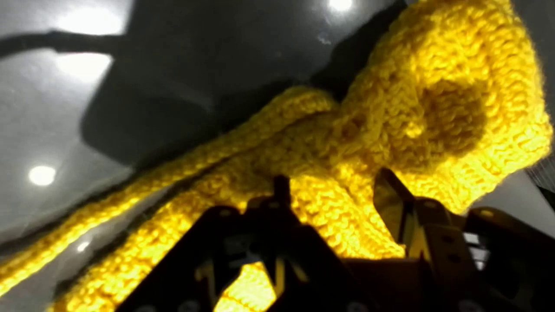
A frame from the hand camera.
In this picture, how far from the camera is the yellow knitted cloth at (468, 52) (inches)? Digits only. 5.4
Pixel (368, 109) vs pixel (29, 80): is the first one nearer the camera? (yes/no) No
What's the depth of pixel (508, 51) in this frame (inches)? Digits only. 5.3
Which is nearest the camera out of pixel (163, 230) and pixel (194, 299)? pixel (194, 299)
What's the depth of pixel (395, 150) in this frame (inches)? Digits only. 6.1
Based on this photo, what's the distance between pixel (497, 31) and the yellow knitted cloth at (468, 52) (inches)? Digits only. 0.5
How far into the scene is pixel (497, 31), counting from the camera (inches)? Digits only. 5.2
